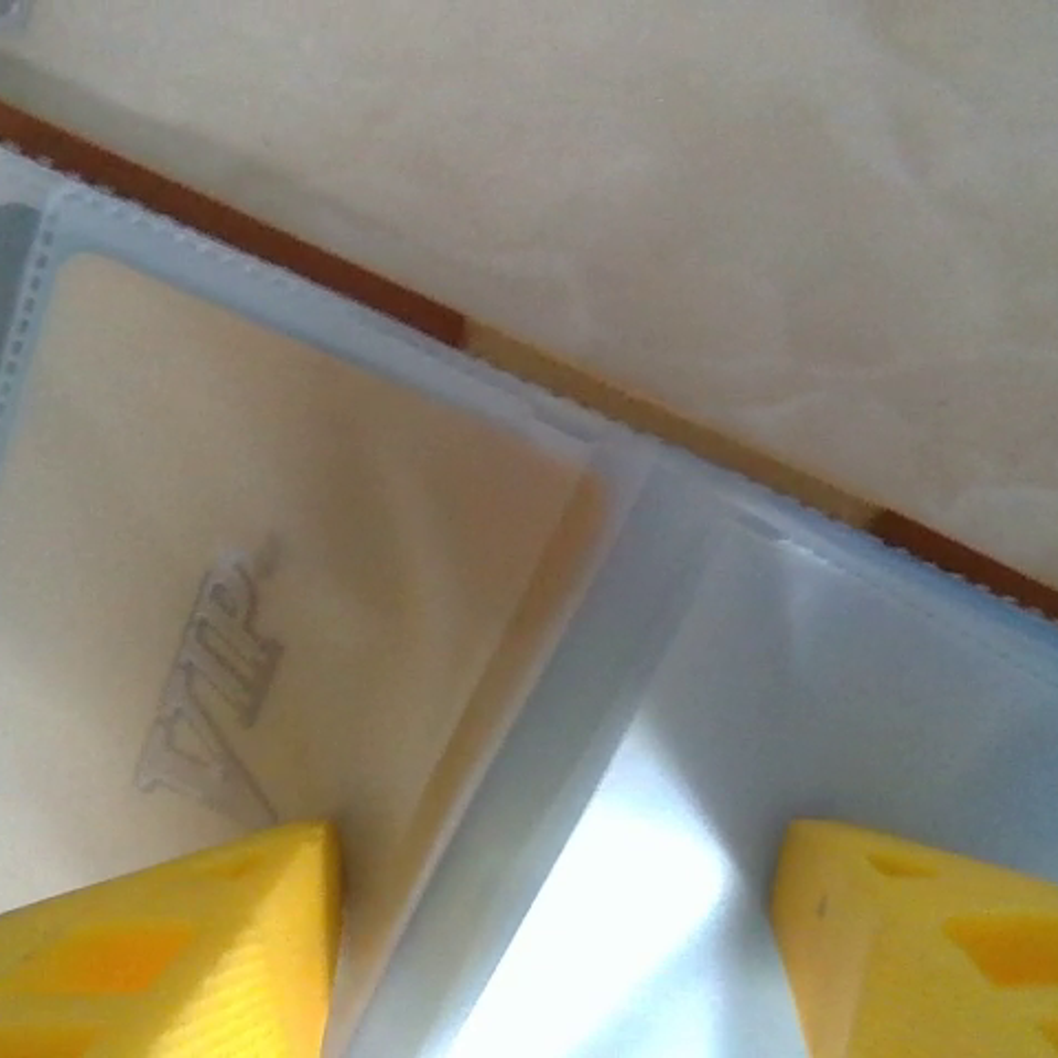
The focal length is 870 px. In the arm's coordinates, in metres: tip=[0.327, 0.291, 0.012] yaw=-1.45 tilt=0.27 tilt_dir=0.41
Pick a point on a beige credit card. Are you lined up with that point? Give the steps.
Beige credit card: pixel (261, 556)
Where the gripper would land: (572, 866)
Offset right in the image ≈ -0.030 m
Offset up in the image ≈ 0.034 m
Image right, in the arm's axes = (cos(yaw), sin(yaw)) = (cos(-1.45), sin(-1.45)) = (0.121, -0.993)
Image up, in the arm's axes = (-sin(yaw), cos(yaw)) = (0.993, 0.121)
Move = offset right × image right + offset up × image up = -0.030 × (0.121, -0.993) + 0.034 × (0.993, 0.121) = (0.030, 0.034) m
Target = tip + move = (0.327, 0.291) + (0.030, 0.034) = (0.357, 0.325) m
Length of the move = √(0.030² + 0.034²) = 0.045 m
Lined up (within 0.02 m)? 0.045 ≥ 0.02, so no
